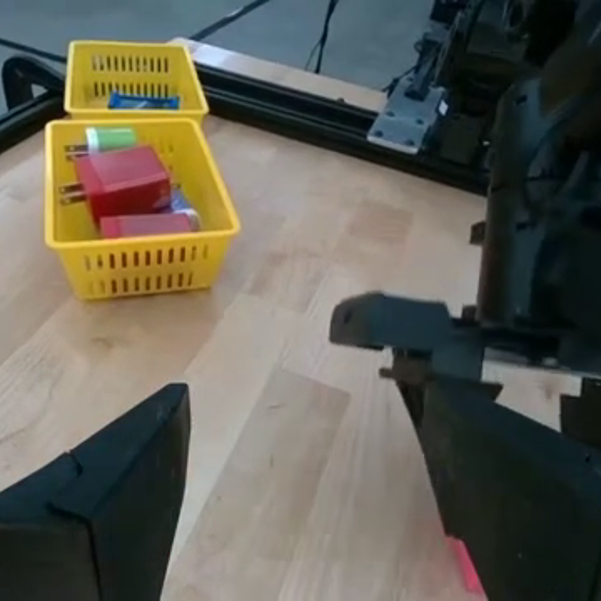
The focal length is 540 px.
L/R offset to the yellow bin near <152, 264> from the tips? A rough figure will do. Left by 3 in
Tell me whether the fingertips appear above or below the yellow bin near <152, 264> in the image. Below
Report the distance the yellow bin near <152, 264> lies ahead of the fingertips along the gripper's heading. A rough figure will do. About 9 in
